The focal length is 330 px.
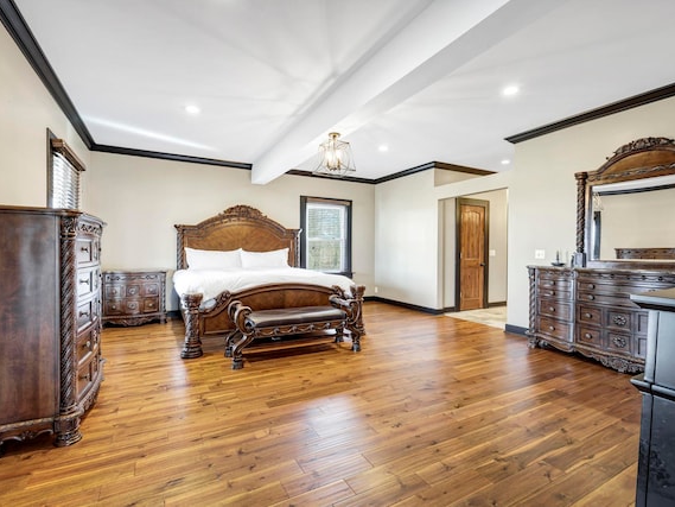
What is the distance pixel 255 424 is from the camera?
7.19 feet

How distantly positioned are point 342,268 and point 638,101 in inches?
204

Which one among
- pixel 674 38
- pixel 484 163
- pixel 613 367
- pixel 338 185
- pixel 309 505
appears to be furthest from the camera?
pixel 338 185

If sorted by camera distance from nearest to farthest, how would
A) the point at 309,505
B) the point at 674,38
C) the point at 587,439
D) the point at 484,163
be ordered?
1. the point at 309,505
2. the point at 587,439
3. the point at 674,38
4. the point at 484,163

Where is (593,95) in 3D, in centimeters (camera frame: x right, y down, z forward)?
(253, -156, 330)

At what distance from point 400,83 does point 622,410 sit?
2.84m

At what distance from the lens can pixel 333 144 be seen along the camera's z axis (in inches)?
144

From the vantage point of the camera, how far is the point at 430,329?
4842 millimetres

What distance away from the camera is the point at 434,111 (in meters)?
3.70

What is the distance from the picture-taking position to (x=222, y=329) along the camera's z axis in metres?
3.87

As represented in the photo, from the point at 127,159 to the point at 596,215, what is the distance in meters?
6.49

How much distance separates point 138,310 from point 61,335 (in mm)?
3214

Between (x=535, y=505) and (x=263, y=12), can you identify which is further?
(x=263, y=12)

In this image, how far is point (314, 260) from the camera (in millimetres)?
6980

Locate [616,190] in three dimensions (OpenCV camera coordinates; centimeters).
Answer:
(301, -68, 361)

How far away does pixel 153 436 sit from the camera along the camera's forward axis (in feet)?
6.71

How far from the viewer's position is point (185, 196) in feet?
18.6

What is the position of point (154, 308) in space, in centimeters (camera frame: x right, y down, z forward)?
(-272, 81, 498)

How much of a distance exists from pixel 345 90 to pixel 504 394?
2881 millimetres

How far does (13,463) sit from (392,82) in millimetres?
3229

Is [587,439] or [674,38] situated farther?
[674,38]

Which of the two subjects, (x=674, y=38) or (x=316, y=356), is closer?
(x=674, y=38)

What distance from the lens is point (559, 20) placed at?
2.21 meters
